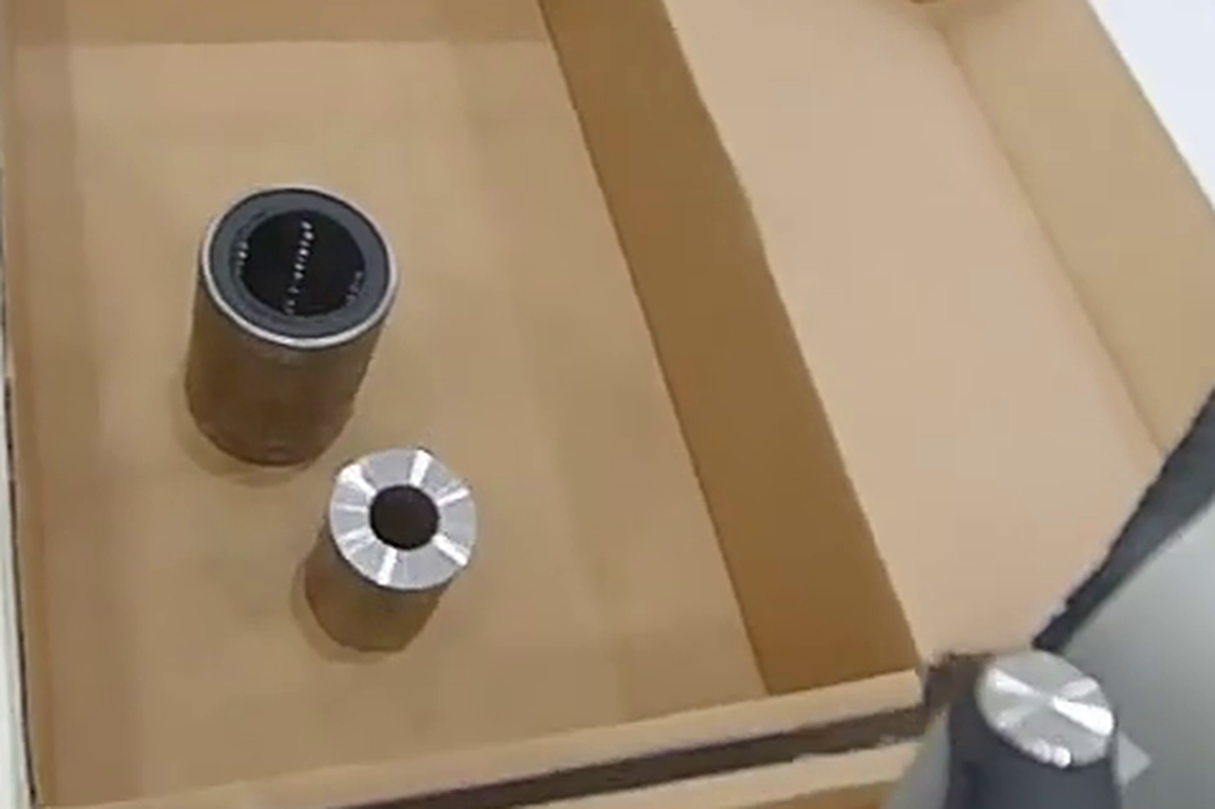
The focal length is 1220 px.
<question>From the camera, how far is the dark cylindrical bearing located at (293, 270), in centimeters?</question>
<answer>33.0 centimetres</answer>
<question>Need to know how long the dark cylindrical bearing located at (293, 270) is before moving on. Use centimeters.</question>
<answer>7.9 centimetres</answer>
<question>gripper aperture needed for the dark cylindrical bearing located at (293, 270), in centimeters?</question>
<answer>4.6 centimetres</answer>
